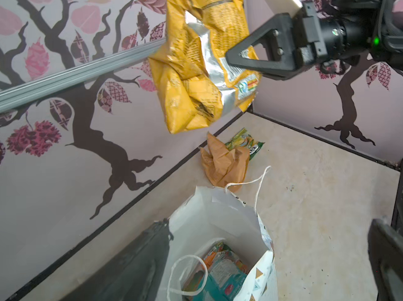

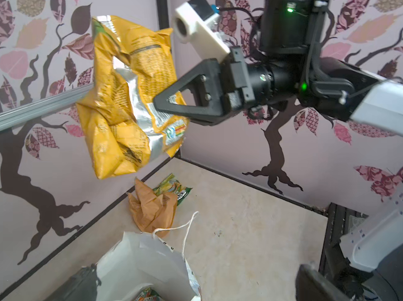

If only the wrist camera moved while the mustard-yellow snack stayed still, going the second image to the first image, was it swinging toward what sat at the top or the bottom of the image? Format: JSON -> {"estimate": "the bottom"}
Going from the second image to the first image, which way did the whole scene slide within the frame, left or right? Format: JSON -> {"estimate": "right"}
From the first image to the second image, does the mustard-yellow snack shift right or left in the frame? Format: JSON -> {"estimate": "left"}
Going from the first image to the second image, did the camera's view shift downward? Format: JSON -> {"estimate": "no"}
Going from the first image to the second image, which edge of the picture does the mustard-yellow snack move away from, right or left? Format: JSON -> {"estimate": "right"}
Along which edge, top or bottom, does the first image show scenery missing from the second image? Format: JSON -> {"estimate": "bottom"}
